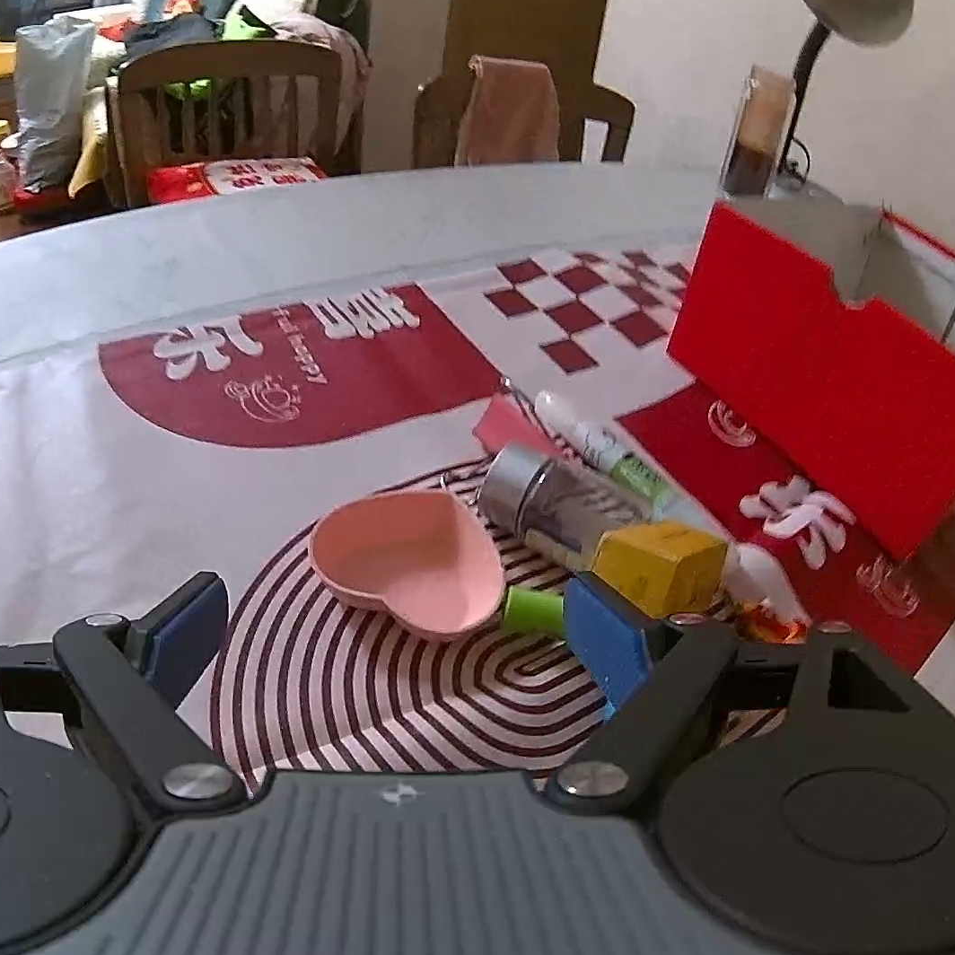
The pink heart-shaped dish is roughly 8 centimeters across.
Checking the red storage box near (840, 328) against the green cylinder, the one with less depth is the green cylinder.
The camera is separated from the pink heart-shaped dish by 27 centimeters.
